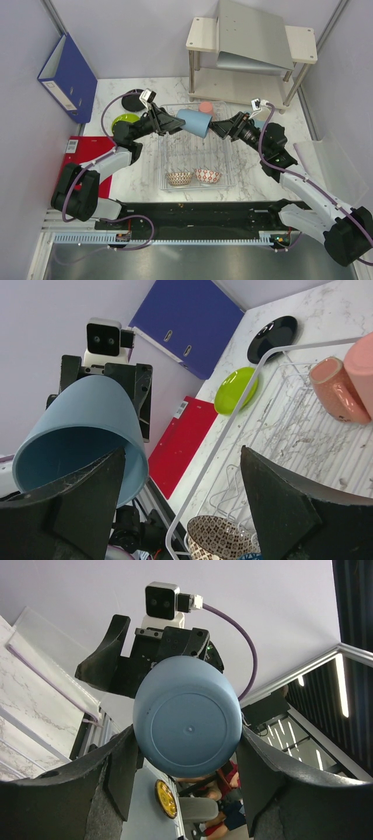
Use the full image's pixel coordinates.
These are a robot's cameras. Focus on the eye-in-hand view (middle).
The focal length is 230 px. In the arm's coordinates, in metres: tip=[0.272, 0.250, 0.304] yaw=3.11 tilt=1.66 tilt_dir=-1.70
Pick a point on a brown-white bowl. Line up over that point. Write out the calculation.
Brown-white bowl: pixel (224, 537)
Spot straight below the gripper: (360, 554)
Error right in the picture ≈ -0.176 m
Error up in the picture ≈ 0.062 m
Picture right, in the arm's axes = (cos(yaw), sin(yaw)) = (cos(3.11), sin(3.11)) = (-1.000, 0.032)
Picture up, in the arm's axes = (-sin(yaw), cos(yaw)) = (-0.032, -1.000)
Move = error right × picture right + error up × picture up = -0.176 × (-1.000, 0.032) + 0.062 × (-0.032, -1.000) = (0.174, -0.068) m
Goal = tip + move = (0.272, 0.250) + (0.174, -0.068) = (0.446, 0.182) m
Length of the move = √(0.174² + (-0.068)²) = 0.187 m
Lined up before moving (within 0.02 m)? 0.187 ≥ 0.02, so no
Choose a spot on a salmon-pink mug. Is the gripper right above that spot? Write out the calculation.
Salmon-pink mug: pixel (338, 391)
Spot straight below the gripper: (360, 554)
Error right in the picture ≈ 0.096 m (as if seen from straight overhead; perspective puts the point's pixel left of the landing spot)
Error up in the picture ≈ 0.153 m
Picture right, in the arm's axes = (cos(yaw), sin(yaw)) = (cos(3.11), sin(3.11)) = (-1.000, 0.032)
Picture up, in the arm's axes = (-sin(yaw), cos(yaw)) = (-0.032, -1.000)
Move = error right × picture right + error up × picture up = 0.096 × (-1.000, 0.032) + 0.153 × (-0.032, -1.000) = (-0.101, -0.150) m
Goal = tip + move = (0.272, 0.250) + (-0.101, -0.150) = (0.171, 0.100) m
Length of the move = √((-0.101)² + (-0.150)²) = 0.181 m
Lined up (within 0.02 m)? 0.181 ≥ 0.02, so no
